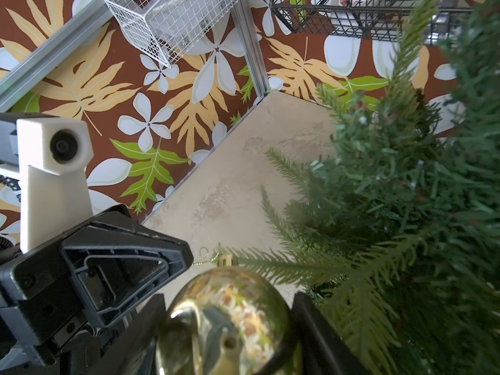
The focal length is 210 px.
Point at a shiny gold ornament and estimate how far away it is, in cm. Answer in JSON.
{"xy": [228, 326], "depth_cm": 7.3}
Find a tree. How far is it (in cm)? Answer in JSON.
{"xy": [403, 232], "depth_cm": 11.5}
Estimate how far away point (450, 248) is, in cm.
10.0
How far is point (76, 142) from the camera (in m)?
0.145
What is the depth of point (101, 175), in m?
0.552
